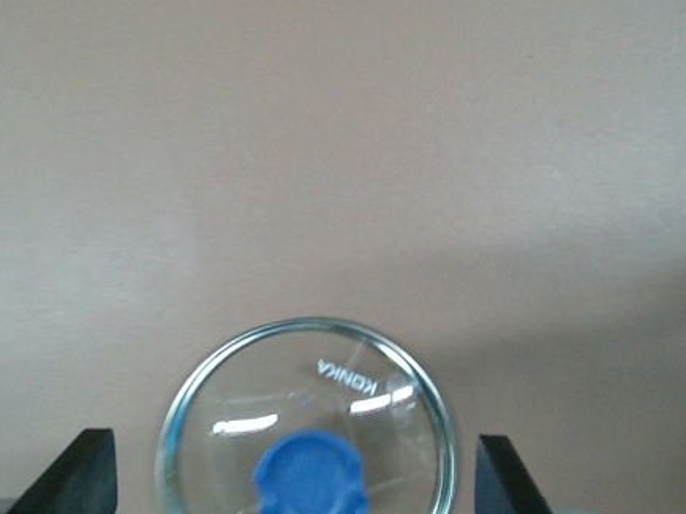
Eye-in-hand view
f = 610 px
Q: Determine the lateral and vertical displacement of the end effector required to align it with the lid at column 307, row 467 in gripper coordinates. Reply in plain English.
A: To line the gripper up with the lid at column 307, row 467 in its own frame, it should move 0.4 centimetres left and 6.7 centimetres down.
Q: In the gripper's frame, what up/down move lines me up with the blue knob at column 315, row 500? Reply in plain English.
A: The up/down move of the end effector in its own frame that lines it up with the blue knob at column 315, row 500 is 8.3 centimetres down.
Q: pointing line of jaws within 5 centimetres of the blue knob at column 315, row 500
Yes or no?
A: No.
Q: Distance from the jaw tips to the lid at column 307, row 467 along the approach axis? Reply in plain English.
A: The approach-axis offset between the TCP and the lid at column 307, row 467 is 14.1 centimetres.
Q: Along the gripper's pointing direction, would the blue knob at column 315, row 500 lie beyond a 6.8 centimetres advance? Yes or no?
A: Yes.
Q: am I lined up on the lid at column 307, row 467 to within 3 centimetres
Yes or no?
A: No.
